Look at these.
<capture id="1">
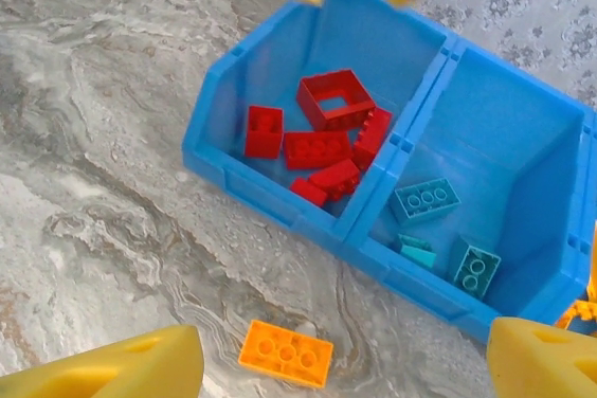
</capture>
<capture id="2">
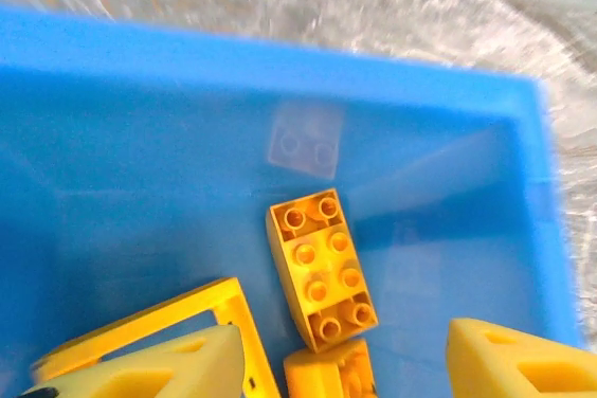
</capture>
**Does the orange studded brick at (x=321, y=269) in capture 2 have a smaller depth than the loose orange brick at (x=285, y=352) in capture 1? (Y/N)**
Y

